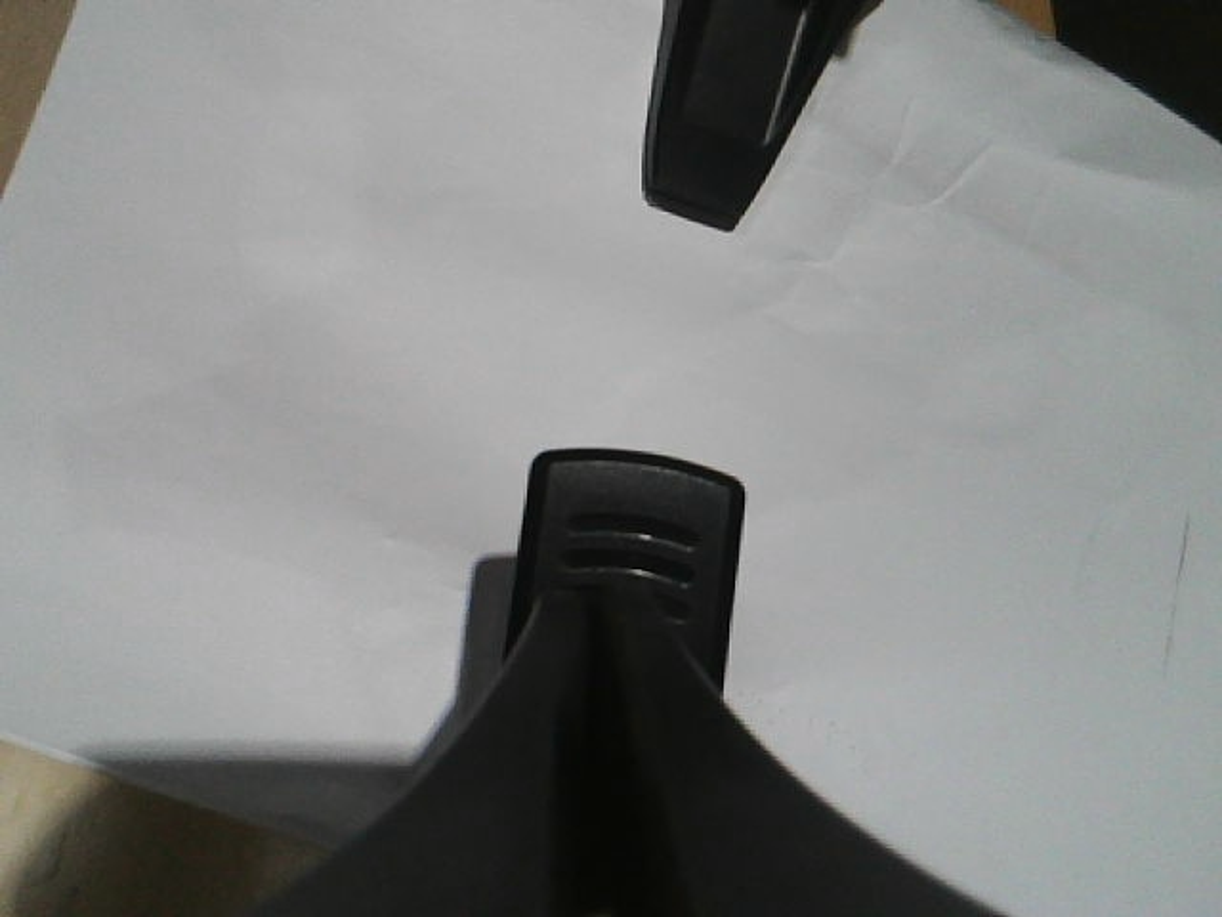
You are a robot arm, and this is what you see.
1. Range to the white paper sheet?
It's roughly 0.220 m from the lens.
